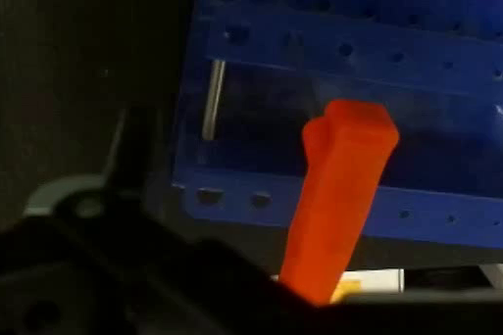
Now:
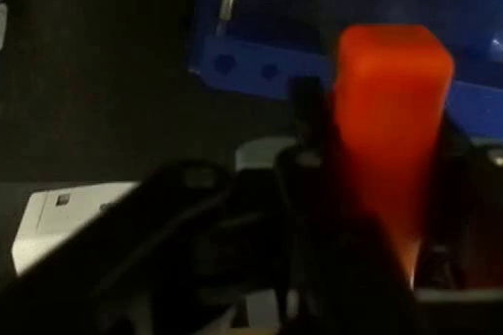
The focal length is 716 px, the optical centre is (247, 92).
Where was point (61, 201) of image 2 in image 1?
hidden
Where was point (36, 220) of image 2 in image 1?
hidden
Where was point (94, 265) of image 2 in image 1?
on the gripper
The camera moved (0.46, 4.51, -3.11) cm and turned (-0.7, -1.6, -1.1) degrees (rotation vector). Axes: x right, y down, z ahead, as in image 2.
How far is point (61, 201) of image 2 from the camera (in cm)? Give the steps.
Same point in image 1: hidden, so can't triangulate
Depth ≈ 149.4 cm
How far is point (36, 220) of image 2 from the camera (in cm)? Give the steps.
Same point in image 1: hidden, so can't triangulate
Depth ≈ 145.1 cm
